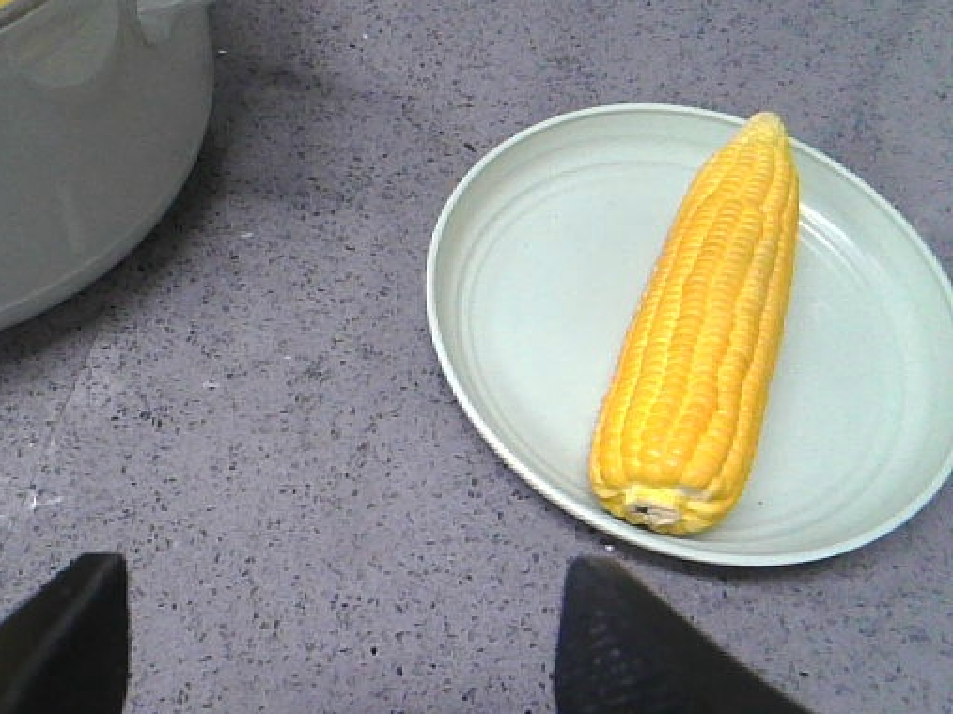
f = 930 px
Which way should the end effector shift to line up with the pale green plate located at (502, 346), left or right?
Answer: right
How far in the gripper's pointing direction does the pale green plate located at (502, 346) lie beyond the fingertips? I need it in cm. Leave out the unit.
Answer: 23.0
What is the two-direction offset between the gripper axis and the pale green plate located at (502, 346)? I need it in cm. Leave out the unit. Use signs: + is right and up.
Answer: 5.9, -3.9
